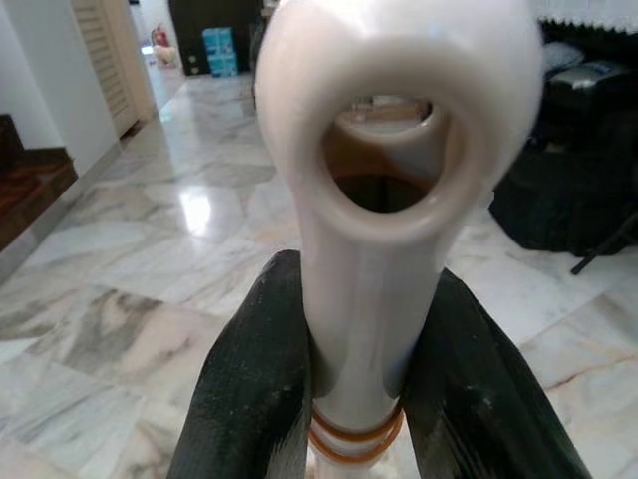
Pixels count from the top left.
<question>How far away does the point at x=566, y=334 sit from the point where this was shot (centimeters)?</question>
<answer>105.2 cm</answer>
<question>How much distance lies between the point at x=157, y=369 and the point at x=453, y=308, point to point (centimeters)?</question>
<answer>111.1 cm</answer>
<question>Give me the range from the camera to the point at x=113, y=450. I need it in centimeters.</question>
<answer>87.1 cm</answer>
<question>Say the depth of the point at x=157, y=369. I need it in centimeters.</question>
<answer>103.5 cm</answer>
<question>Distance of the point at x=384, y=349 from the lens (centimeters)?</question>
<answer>6.7 cm</answer>
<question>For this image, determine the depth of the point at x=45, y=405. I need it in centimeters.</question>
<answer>96.8 cm</answer>
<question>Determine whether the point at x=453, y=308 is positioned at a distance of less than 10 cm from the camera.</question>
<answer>Yep</answer>
